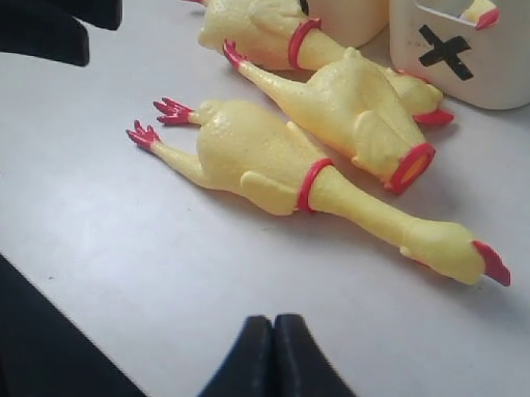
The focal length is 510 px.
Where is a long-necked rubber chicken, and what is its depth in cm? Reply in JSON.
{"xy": [352, 108], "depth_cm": 41.0}
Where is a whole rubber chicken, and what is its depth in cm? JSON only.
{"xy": [255, 157], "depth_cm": 41.1}
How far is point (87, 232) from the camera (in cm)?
47.0
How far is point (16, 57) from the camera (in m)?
0.644
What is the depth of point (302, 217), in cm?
44.7
